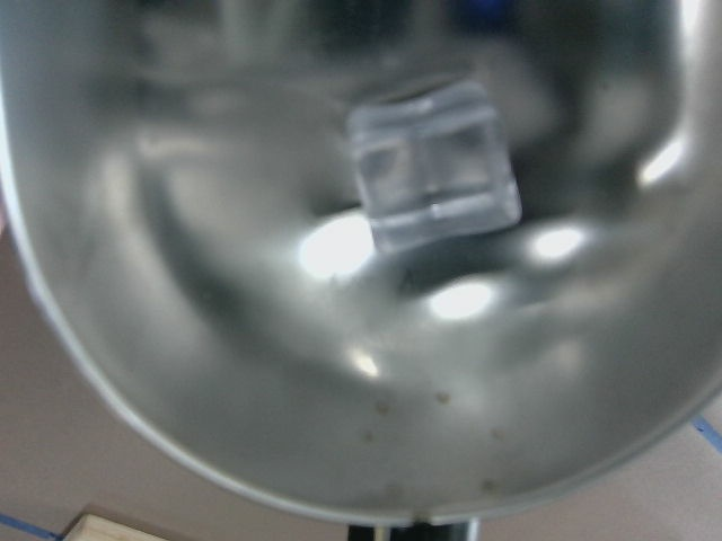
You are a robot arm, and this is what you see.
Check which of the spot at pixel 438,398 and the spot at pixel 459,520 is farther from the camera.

spot at pixel 438,398

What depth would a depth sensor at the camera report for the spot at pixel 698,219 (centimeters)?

17.3

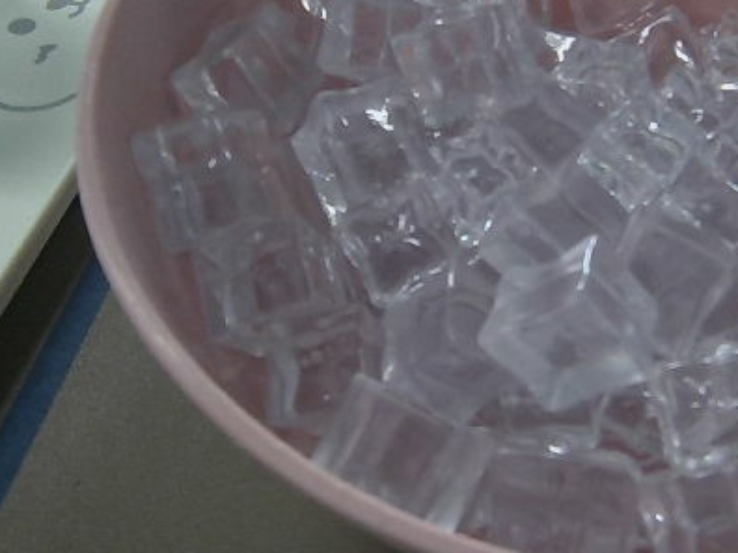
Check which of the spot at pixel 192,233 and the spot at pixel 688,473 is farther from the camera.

spot at pixel 192,233

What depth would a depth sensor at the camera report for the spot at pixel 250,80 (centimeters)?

19.5

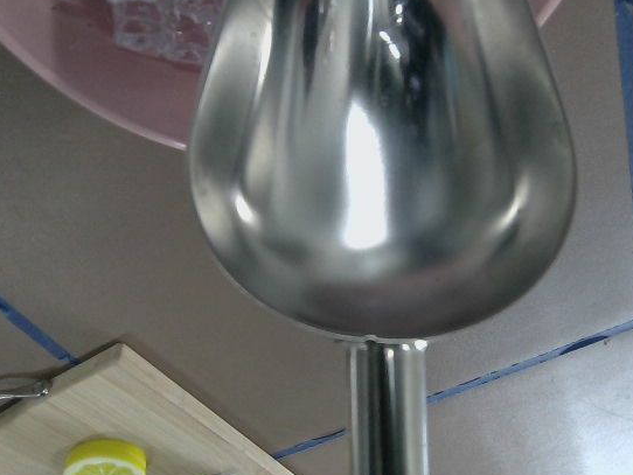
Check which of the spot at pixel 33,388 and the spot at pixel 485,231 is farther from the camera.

spot at pixel 33,388

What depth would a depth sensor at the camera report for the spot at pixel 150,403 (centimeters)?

39.3

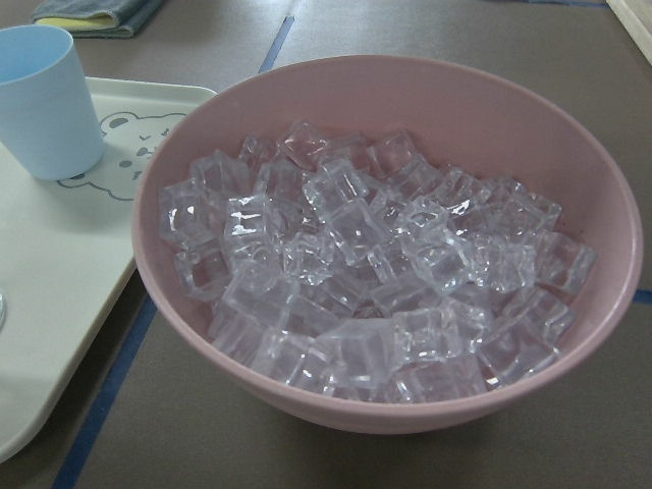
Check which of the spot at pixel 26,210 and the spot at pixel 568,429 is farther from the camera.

spot at pixel 26,210

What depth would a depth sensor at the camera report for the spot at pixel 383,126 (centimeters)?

27.7

